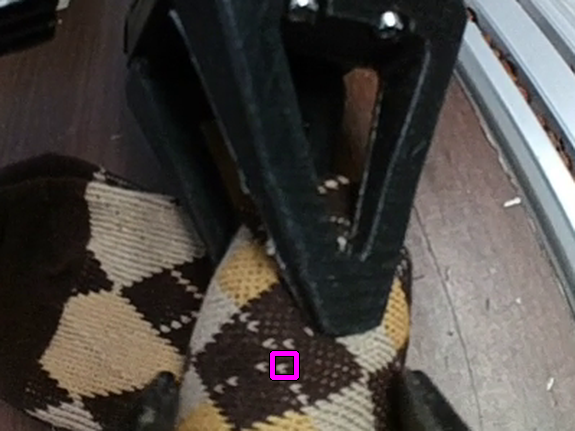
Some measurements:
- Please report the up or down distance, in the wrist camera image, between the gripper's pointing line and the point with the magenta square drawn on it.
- up: 0.7 inches
